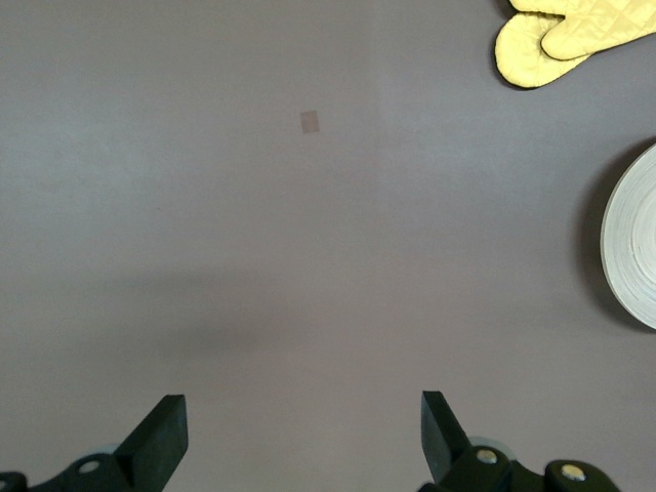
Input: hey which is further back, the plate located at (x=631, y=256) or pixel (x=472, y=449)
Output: The plate located at (x=631, y=256)
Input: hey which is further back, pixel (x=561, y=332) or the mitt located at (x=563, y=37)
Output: Pixel (x=561, y=332)
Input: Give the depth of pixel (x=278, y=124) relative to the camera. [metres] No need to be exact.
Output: 0.55 metres
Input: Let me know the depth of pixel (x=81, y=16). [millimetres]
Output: 538 millimetres
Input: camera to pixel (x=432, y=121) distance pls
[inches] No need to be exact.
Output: 22 inches
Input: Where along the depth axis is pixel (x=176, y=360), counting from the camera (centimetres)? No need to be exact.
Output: 60 centimetres
